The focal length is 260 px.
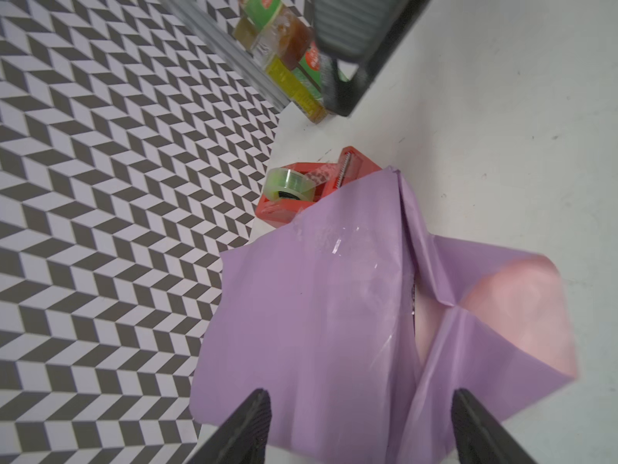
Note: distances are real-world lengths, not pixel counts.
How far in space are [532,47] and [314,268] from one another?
232mm

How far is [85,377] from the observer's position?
0.346 meters

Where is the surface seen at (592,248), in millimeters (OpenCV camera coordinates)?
(146, 7, 112)

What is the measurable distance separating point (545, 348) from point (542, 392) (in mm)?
20

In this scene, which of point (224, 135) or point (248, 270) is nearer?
point (248, 270)

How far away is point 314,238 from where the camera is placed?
184 mm

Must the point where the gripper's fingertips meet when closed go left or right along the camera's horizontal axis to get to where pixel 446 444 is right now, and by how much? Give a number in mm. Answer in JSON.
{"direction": "right", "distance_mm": 56}

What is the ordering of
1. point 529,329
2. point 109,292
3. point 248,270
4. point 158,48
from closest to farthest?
point 529,329 < point 248,270 < point 109,292 < point 158,48

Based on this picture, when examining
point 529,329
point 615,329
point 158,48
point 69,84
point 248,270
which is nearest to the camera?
point 615,329

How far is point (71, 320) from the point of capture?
357 millimetres

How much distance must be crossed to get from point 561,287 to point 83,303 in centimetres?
48.2

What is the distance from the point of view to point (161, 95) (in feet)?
1.686

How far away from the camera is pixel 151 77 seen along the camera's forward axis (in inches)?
20.22

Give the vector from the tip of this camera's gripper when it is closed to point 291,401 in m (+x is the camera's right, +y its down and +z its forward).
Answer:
(-0.024, 0.036, 0.059)

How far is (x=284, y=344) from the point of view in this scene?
0.563 feet

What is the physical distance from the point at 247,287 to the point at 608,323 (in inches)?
9.39

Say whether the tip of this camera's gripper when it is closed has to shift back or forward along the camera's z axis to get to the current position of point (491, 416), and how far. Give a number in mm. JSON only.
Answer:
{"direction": "back", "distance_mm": 24}

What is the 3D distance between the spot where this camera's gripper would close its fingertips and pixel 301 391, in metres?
0.065

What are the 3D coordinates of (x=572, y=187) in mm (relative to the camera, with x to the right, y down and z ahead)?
(152, -25, 129)

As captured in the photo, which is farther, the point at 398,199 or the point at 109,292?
the point at 109,292

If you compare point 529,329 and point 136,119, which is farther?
point 136,119

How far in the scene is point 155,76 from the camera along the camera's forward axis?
0.518 meters

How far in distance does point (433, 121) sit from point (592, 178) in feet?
0.448

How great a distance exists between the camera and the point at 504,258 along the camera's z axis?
13.5cm

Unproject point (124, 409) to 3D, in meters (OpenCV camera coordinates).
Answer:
(-0.227, 0.208, 0.354)

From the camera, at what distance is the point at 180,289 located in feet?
1.416

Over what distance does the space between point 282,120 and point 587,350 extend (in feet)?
1.981
